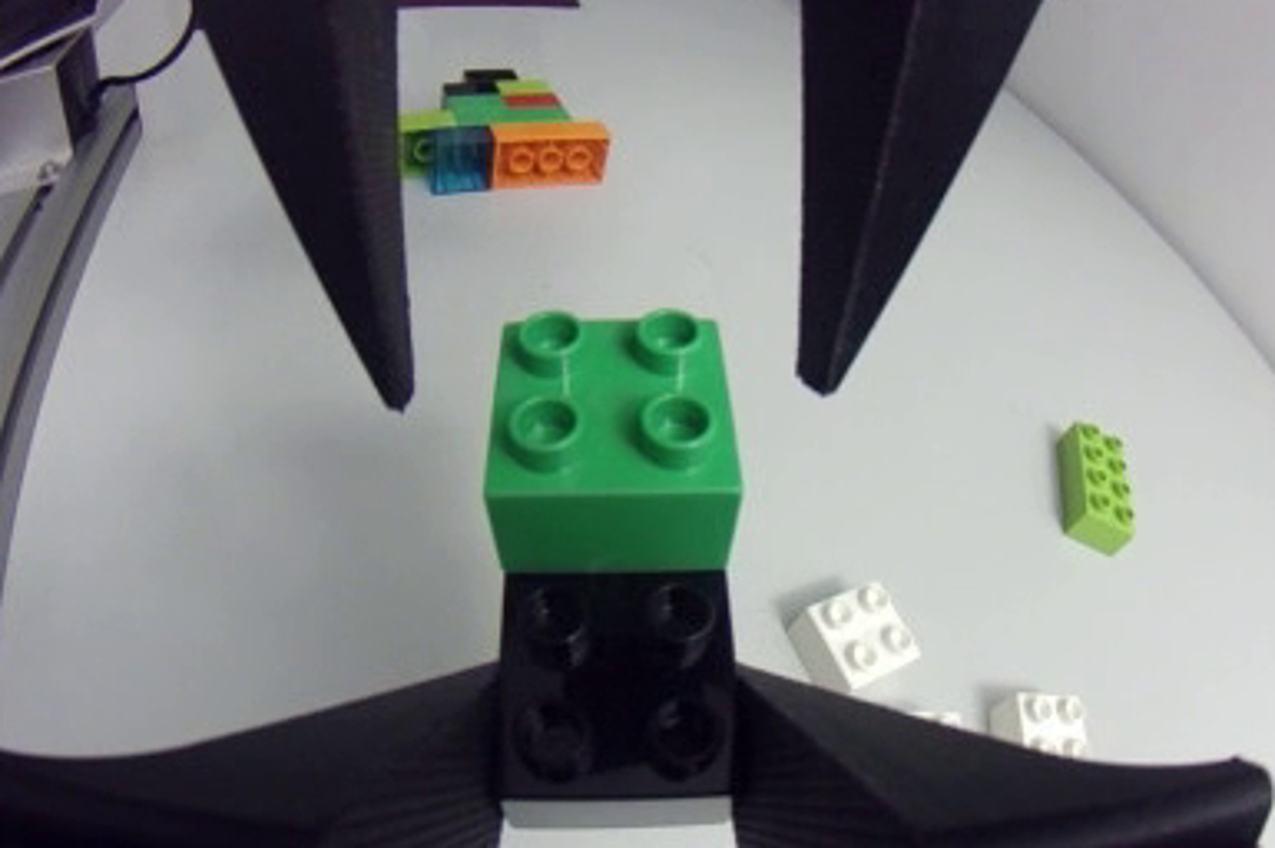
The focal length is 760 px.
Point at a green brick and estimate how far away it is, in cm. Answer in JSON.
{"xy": [611, 472], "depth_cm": 9.0}
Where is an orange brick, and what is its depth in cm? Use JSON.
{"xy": [544, 154], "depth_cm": 37.5}
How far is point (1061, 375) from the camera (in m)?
0.38
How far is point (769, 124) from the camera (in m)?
0.50
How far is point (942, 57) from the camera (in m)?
0.08
